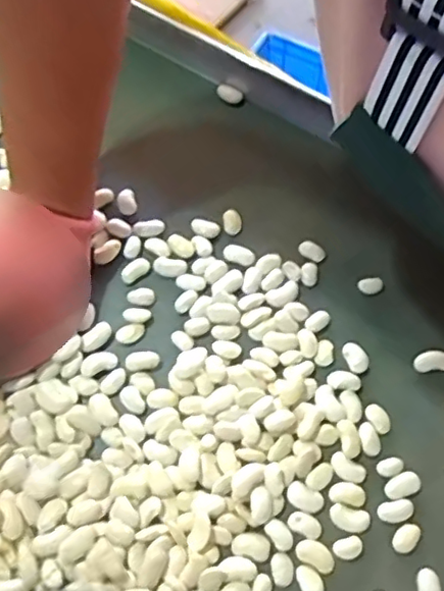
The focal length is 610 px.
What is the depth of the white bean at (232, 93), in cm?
50.0
